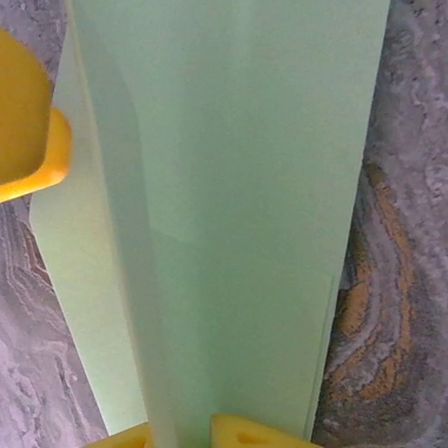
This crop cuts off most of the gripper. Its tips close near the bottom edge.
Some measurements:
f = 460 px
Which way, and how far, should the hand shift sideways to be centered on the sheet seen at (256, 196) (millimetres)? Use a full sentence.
The lateral shift required before the jaws line up with the sheet is 12 millimetres right.
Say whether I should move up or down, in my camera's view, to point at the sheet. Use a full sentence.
From the wrist cam's viewpoint, getting the tool on the sheet means going up.
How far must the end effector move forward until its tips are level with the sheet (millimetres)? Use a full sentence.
The sheet lies ahead of the gripper tips, along the gripper axis, by 18 millimetres.
